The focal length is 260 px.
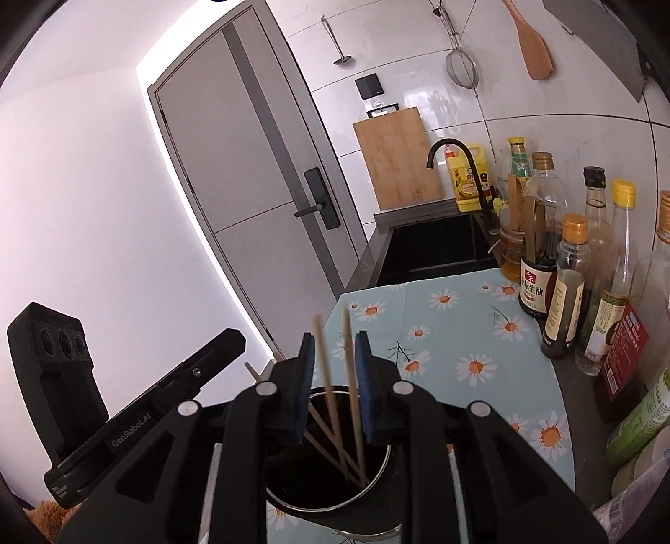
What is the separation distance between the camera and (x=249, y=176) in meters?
1.130

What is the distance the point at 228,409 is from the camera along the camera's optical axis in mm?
69

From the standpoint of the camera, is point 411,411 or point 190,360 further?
point 190,360

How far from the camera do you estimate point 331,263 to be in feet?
4.091

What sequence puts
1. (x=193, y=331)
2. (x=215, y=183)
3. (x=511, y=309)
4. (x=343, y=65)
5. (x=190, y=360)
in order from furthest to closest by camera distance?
(x=193, y=331)
(x=215, y=183)
(x=343, y=65)
(x=511, y=309)
(x=190, y=360)

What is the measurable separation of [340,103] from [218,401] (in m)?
1.693

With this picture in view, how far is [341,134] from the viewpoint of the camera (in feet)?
2.911

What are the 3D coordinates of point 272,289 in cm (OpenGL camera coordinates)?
(-35.2, -7.1, -147.5)

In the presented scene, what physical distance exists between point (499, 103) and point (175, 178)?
160.2cm

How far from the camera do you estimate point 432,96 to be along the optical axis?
0.695m

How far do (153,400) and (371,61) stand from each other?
1.055m

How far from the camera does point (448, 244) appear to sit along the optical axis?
0.882 metres

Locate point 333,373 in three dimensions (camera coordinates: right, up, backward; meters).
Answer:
(0.001, -0.162, -0.417)

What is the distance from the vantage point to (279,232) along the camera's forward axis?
4.100ft

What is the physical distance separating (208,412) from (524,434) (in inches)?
12.58

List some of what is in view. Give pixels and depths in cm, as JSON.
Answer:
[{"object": "black sink", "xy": [435, 251], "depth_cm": 91.3}, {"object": "tap", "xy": [477, 173], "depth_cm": 66.6}, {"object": "daisy-print cloth", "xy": [456, 335], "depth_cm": 38.2}, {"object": "round metal utensil holder", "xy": [379, 477], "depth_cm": 11.1}, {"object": "cutting board", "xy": [395, 158], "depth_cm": 85.5}]

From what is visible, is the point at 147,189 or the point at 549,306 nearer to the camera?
the point at 549,306

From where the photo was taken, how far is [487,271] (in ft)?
1.604
